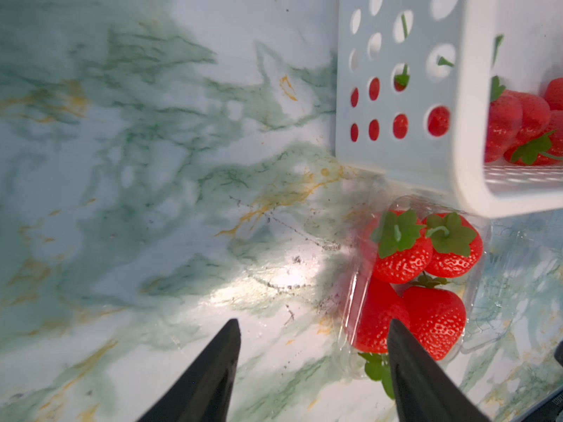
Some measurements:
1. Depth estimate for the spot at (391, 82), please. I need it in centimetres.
About 7.8 cm.
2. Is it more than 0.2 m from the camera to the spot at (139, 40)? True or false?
False
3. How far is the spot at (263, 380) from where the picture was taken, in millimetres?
Roughly 148 mm.
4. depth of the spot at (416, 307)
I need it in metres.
0.142 m, roughly.
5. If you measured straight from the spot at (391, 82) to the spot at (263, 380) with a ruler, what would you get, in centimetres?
Best guess: 16.1 cm.
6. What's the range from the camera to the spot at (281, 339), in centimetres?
Close to 14.6 cm.
